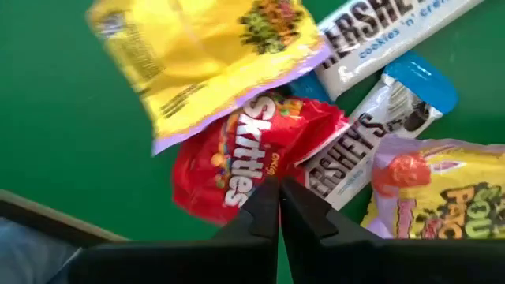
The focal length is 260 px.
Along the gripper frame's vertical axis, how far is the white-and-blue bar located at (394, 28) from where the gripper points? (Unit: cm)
Move 6.2 centimeters up.

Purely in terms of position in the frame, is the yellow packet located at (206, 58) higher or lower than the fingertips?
In the frame, the yellow packet located at (206, 58) appears higher than the fingertips.

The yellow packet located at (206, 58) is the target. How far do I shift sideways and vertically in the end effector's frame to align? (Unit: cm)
Move 3.1 centimeters to the left and 5.1 centimeters up.

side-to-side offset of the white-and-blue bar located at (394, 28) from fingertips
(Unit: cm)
About 4.1 centimeters to the right, I think.

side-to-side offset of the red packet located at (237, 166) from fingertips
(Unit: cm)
About 1.8 centimeters to the left, I think.

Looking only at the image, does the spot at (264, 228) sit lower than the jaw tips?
Yes.

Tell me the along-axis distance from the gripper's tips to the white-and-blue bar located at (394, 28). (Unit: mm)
About 8 millimeters.

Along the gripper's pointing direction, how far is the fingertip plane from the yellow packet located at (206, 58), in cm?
About 1.4 centimeters along the axis.

